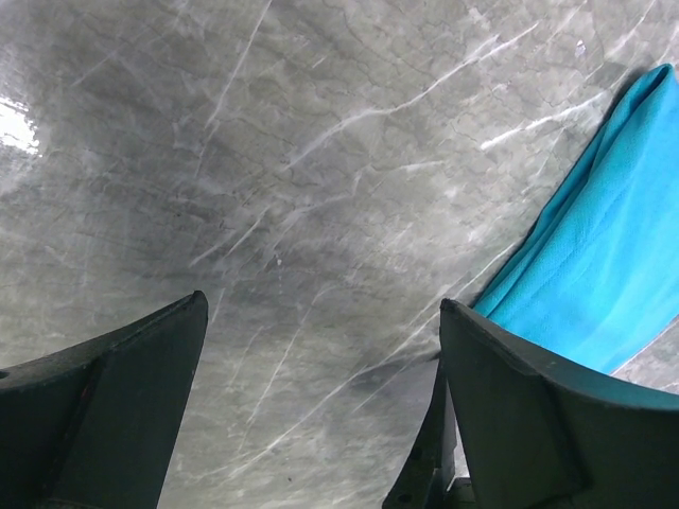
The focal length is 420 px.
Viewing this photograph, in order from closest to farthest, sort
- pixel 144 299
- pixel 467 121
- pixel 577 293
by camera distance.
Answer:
pixel 144 299
pixel 467 121
pixel 577 293

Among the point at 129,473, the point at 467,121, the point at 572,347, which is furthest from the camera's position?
the point at 572,347

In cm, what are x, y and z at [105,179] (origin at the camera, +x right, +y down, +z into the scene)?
(-8.1, -2.7, 14.4)

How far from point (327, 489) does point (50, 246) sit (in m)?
0.268

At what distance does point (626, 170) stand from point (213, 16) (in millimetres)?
220

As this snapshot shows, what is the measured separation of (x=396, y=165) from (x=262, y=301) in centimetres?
9.0

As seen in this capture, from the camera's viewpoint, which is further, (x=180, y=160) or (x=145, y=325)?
(x=180, y=160)

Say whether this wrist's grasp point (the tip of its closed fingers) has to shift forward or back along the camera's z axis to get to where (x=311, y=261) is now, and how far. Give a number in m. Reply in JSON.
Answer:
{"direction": "forward", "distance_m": 0.051}

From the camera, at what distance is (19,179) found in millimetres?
134

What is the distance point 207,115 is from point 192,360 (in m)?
0.085

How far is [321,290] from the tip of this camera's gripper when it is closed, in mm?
63

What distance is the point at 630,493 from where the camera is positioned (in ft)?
0.185

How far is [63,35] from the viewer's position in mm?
120

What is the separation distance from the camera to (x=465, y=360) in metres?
0.119

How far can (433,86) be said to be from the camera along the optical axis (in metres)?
0.179

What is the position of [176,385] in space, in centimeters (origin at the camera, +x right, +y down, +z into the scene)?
(-4.8, 3.8, 12.3)

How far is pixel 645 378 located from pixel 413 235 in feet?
1.522

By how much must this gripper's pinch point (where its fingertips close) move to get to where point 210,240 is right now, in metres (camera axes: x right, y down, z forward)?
(-0.047, -0.025, 0.023)

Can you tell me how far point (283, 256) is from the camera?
0.630ft

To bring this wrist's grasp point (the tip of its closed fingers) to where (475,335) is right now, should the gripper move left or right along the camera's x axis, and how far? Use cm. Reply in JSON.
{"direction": "right", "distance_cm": 4.2}

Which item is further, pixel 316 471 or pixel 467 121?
pixel 316 471

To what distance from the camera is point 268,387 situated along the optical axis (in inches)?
9.16

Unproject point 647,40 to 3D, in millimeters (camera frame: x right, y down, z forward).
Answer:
(164, -114, 217)

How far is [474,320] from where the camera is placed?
0.389 ft

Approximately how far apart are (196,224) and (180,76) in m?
0.055

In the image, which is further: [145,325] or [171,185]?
[171,185]

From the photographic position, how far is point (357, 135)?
17.6 centimetres
